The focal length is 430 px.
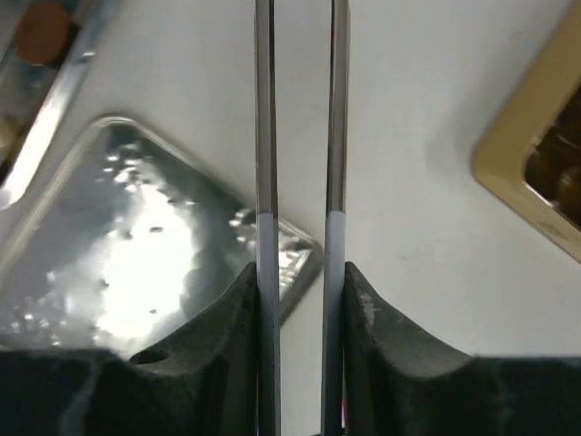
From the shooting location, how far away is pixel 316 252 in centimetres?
32.4

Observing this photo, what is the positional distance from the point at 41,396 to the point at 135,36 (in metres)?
0.277

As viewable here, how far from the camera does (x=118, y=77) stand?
0.890 feet

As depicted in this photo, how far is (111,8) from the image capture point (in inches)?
10.19

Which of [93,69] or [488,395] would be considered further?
[93,69]

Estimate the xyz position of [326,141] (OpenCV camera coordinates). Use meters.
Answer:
(0.026, -0.055, 0.308)

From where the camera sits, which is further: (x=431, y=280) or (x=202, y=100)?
(x=431, y=280)

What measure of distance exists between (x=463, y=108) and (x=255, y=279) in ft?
0.882

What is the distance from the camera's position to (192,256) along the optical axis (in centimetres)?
30.5

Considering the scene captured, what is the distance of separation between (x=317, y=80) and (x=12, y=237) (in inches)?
8.82

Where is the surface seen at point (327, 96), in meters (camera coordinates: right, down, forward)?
(0.026, -0.085, 0.300)

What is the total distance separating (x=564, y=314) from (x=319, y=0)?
353mm

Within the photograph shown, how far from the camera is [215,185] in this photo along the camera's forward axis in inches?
11.71

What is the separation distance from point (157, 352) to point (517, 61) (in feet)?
1.149

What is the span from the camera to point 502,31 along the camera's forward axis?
316mm

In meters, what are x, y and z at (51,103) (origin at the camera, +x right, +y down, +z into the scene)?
(-0.141, -0.068, 0.258)

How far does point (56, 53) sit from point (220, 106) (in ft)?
0.319

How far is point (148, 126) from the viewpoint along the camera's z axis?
28.1cm

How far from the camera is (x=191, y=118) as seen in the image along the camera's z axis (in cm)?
28.6

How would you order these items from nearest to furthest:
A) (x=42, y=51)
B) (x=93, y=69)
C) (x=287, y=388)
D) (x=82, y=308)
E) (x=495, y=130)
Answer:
(x=42, y=51)
(x=93, y=69)
(x=82, y=308)
(x=495, y=130)
(x=287, y=388)

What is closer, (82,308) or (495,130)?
(82,308)

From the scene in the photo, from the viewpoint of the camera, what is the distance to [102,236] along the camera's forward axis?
29.0cm

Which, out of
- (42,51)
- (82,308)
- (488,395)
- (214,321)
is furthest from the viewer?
(82,308)
